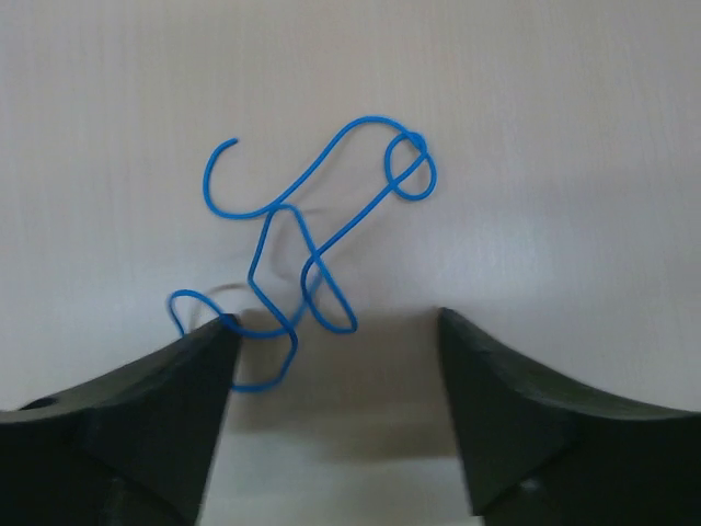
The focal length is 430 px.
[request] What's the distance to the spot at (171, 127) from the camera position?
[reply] 16.0 centimeters
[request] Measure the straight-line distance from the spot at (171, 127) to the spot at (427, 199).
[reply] 9.8 centimeters
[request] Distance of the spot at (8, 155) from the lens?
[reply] 16.2 centimeters
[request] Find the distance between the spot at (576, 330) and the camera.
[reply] 15.2 centimeters
